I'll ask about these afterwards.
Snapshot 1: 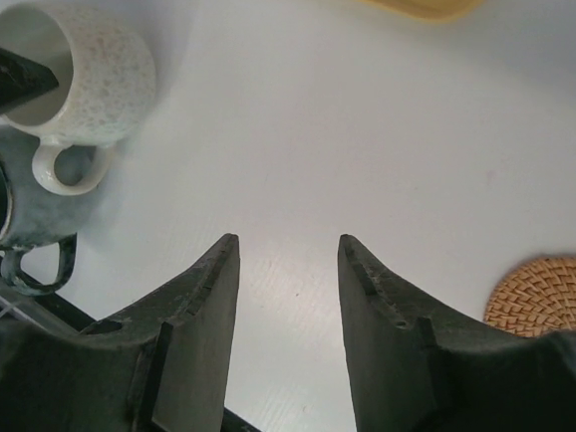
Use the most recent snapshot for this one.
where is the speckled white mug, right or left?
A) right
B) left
B
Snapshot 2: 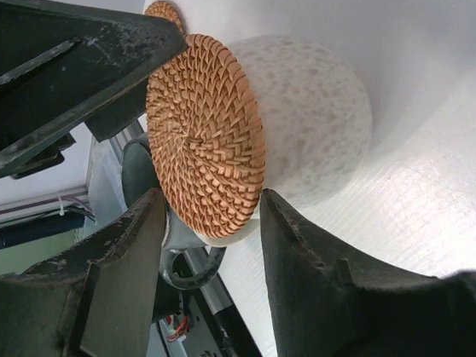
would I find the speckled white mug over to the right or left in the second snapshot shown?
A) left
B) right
B
